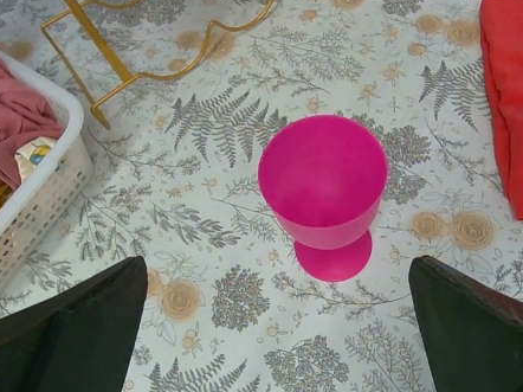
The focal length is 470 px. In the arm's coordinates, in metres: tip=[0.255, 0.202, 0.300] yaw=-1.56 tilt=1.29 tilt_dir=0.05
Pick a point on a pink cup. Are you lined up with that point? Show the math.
Pink cup: pixel (322, 167)
Going straight down, the gripper lands at: (335, 358)
Gap right in the image ≈ 0.002 m
Gap up in the image ≈ 0.134 m
Image right, in the arm's axes = (cos(yaw), sin(yaw)) = (cos(-1.56), sin(-1.56)) = (0.011, -1.000)
Image up, in the arm's axes = (-sin(yaw), cos(yaw)) = (1.000, 0.011)
Move = gap right × image right + gap up × image up = 0.002 × (0.011, -1.000) + 0.134 × (1.000, 0.011) = (0.134, -0.001) m
New position = tip + move = (0.255, 0.202) + (0.134, -0.001) = (0.389, 0.201) m
Distance to move = √(0.134² + (-0.001)²) = 0.134 m
Lined up (within 0.02 m)? 0.134 ≥ 0.02, so no
